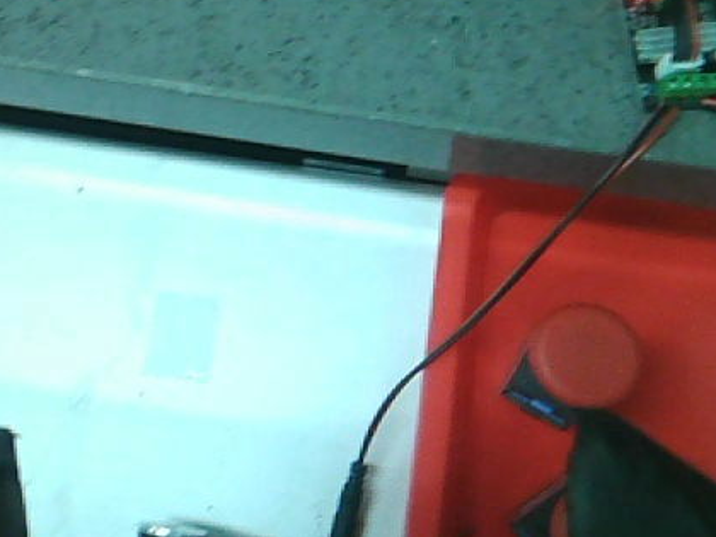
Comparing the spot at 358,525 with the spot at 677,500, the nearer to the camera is the spot at 677,500.
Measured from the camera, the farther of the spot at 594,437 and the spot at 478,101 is the spot at 478,101.
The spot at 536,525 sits 33 centimetres from the camera.
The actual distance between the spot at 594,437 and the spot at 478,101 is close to 21 centimetres.
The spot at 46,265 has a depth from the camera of 39 centimetres.
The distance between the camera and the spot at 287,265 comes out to 39 centimetres.
